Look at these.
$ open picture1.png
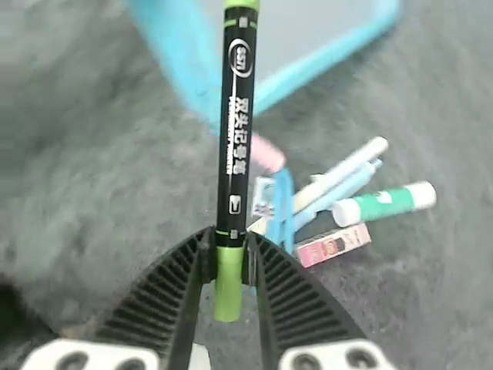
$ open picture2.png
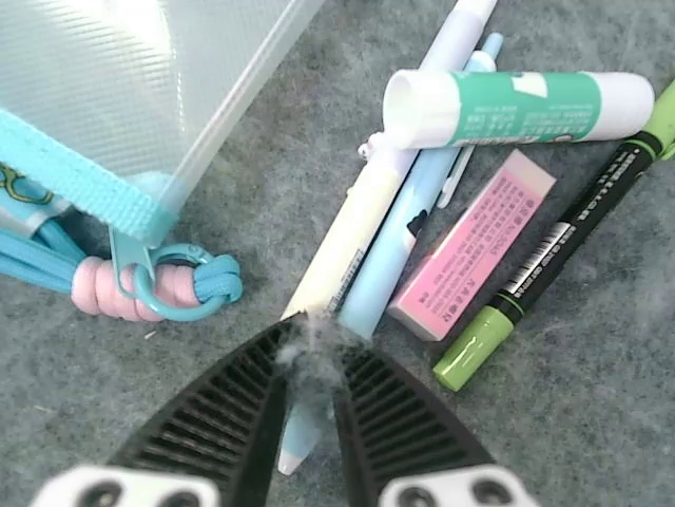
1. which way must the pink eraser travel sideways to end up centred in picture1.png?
left
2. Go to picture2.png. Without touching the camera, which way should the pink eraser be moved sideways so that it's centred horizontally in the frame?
left
